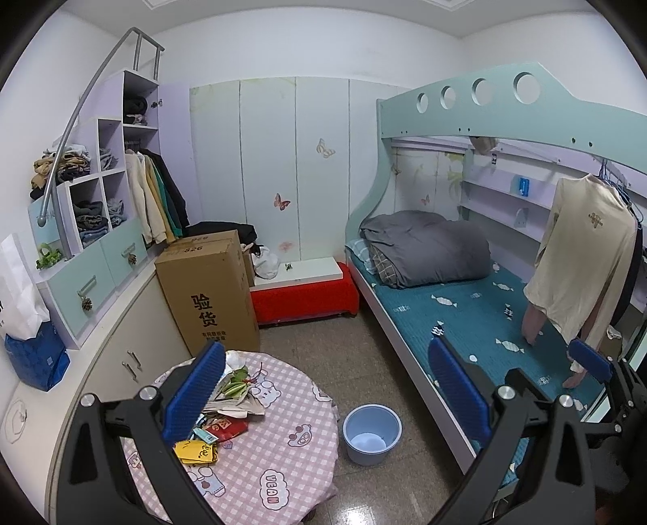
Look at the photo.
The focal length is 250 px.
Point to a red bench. column 305, row 297
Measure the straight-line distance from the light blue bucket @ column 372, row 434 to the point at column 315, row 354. Close to 70 cm.
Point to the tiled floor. column 344, row 355
